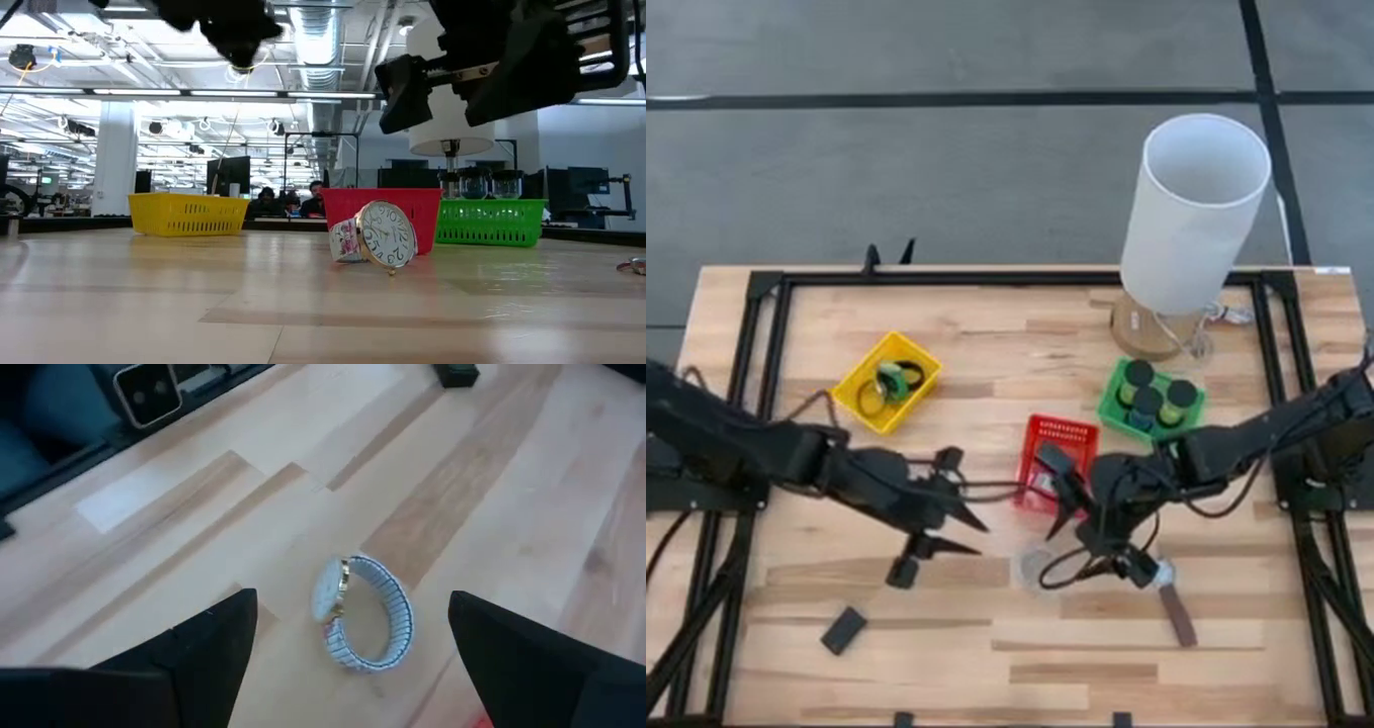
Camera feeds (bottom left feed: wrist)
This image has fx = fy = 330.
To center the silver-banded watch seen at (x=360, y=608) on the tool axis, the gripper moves 1.2 cm to the right and 5.3 cm down.
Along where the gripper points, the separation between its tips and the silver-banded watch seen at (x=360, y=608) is 8.6 cm.
